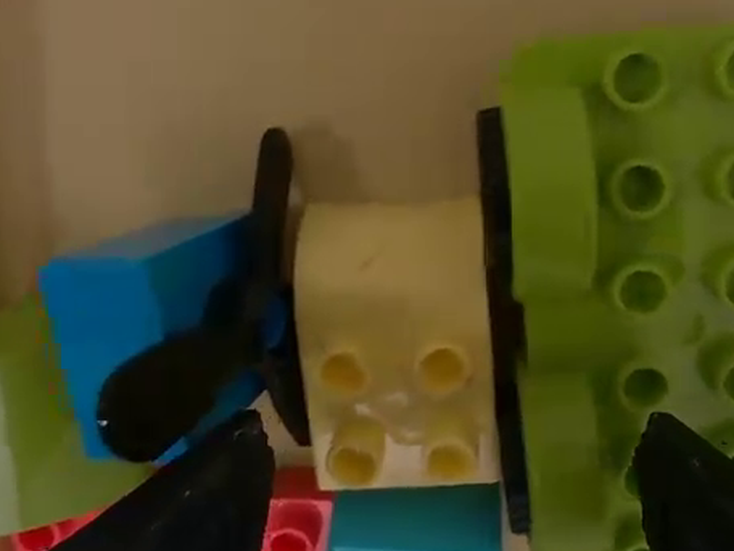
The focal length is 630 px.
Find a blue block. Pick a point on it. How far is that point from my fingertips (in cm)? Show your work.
Where the fingertips would meet: pixel (451, 448), depth ≈ 9.5 cm
Blue block: pixel (404, 543), depth ≈ 11.3 cm
Forward = object depth - fingertip depth = 11.3 - 9.5 = 1.8 cm
Right of the fingertips ≈ -0.8 cm
Down from the fingertips ≈ 2.4 cm
Straight-line distance = √(forward² + right² + down²) = √(1.8² + (-0.8)² + 2.4²) = 3.1 cm
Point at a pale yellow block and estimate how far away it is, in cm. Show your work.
Pixel: (390, 277)
Edge pixels: (385, 205), (402, 485)
Size in the image = √((402 - 385)² + (485 - 205)²) = 281 px
Physical size ≈ 4.7 cm
Depth = focal length × physical size / size in the image = 630 × 4.7 / 281 = 10.5 cm
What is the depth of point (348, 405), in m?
0.102
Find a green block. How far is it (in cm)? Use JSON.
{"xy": [7, 471], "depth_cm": 9.8}
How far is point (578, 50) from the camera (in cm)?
9.9
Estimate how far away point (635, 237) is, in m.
0.097
